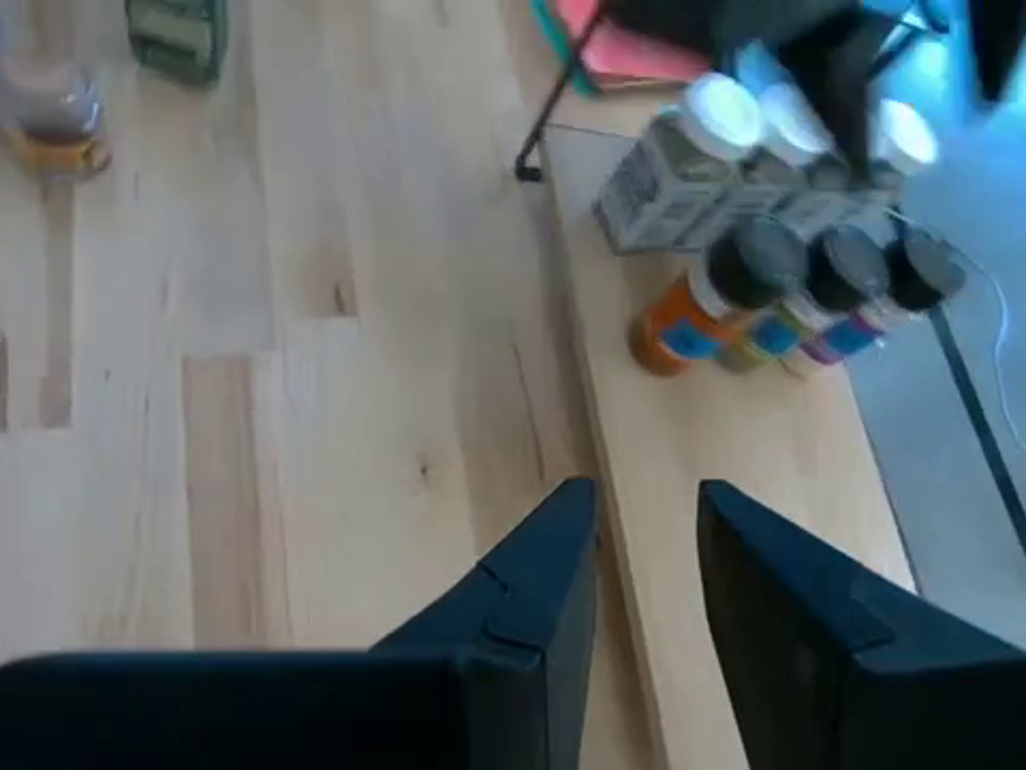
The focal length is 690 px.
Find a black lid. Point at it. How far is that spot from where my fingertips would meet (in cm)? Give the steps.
Where the fingertips would meet: at (653, 508), depth ≈ 10.9 cm
Black lid: at (851, 276), depth ≈ 34.0 cm
Forward = object depth − fingertip depth = 34.0 − 10.9 = 23.1 cm
Right of the fingertips ≈ 12.0 cm
Down from the fingertips ≈ -7.5 cm
Distance = √(forward² + right² + down²) = √(23.1² + 12.0² + (-7.5)²) = 27.1 cm
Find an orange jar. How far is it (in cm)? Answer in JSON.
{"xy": [740, 279], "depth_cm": 31.7}
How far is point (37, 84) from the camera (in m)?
0.296
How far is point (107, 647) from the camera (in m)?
0.281
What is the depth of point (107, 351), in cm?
32.1
